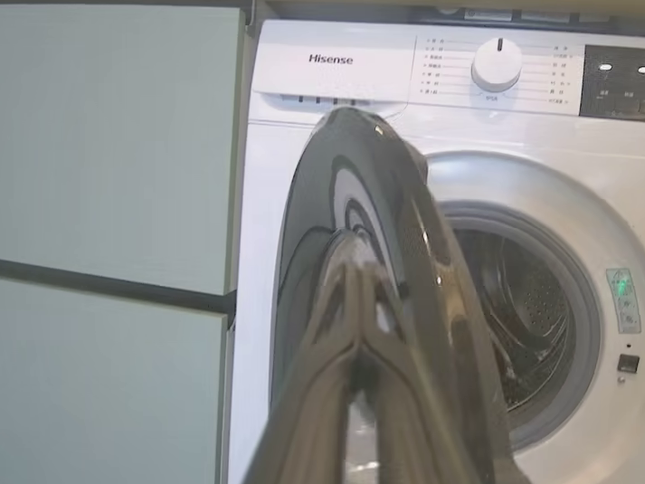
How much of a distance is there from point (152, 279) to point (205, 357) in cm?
13.3

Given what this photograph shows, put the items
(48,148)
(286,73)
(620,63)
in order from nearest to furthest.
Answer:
(620,63) < (286,73) < (48,148)

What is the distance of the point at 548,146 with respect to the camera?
476 mm

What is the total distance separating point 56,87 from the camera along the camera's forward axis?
25.75 inches

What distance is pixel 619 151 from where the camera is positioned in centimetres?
45.5

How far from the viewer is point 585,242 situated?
49.1 cm

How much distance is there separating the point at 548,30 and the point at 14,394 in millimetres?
958

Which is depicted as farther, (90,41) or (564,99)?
(90,41)

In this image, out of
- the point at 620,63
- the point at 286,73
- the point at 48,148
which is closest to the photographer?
the point at 620,63

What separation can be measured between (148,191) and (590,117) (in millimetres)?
567

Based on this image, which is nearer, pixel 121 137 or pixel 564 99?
pixel 564 99

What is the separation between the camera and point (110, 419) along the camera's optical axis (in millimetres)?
733

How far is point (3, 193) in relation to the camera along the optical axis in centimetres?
71.7

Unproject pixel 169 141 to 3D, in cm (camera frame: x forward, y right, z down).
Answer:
(61.5, -20.3, -13.4)

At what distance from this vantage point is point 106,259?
681 millimetres

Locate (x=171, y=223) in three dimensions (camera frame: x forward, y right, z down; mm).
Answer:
(637, -205, -26)

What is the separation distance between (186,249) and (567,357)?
514mm

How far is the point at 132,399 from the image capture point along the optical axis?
71.3cm

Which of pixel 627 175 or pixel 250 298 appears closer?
pixel 627 175

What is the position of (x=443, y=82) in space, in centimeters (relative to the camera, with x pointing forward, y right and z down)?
(50.2, 14.1, -18.6)

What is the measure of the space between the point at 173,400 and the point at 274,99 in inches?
18.07

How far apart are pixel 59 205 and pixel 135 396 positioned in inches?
11.99

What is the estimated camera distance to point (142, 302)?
677 mm
